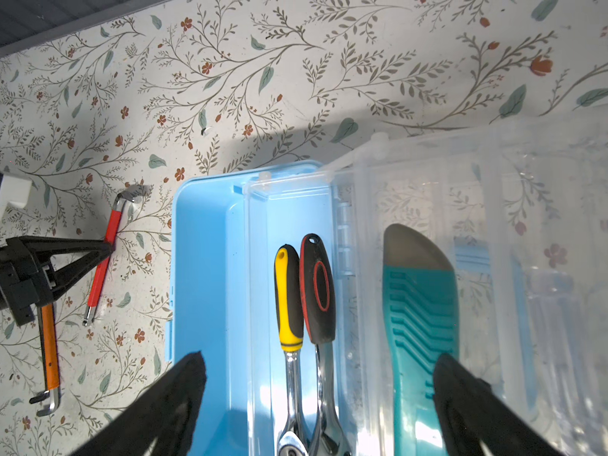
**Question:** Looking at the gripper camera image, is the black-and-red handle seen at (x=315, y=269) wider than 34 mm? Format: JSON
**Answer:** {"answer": false}

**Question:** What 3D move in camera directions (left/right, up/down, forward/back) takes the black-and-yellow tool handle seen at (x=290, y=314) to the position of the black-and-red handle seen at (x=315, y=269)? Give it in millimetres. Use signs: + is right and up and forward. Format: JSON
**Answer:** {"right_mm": 17, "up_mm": 29, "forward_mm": -3}

